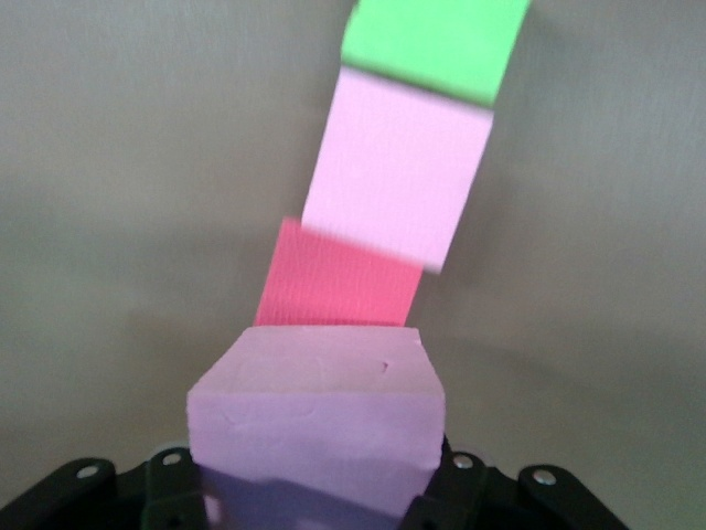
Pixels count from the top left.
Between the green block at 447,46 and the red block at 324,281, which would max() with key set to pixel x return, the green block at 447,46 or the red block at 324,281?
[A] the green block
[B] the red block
A

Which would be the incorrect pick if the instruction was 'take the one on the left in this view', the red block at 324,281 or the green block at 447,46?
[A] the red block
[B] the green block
B

